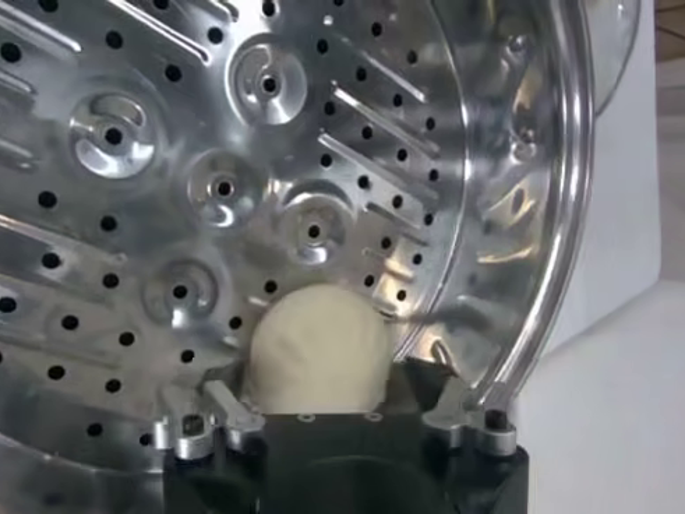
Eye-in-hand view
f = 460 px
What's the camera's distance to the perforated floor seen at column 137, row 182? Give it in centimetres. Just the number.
19.3
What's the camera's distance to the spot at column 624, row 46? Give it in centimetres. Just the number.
53.9
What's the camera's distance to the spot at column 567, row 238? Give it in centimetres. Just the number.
22.3
